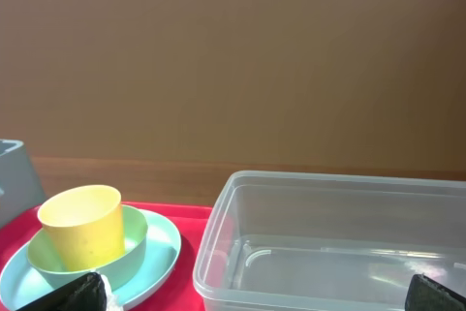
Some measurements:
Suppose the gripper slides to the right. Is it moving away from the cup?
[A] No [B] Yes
[B]
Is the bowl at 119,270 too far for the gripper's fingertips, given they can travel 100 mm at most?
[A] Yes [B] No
[A]
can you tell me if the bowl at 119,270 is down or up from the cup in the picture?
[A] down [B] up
[A]
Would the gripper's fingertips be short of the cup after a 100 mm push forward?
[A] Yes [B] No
[A]
